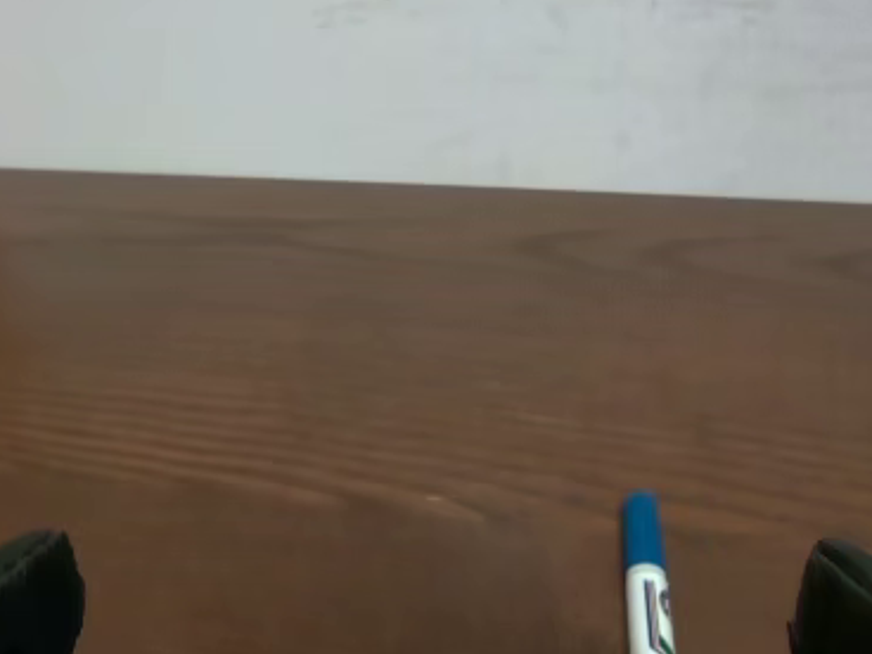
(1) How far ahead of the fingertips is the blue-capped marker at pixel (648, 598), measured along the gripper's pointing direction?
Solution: 124 mm.
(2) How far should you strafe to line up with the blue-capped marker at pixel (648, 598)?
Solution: 76 mm to the right.
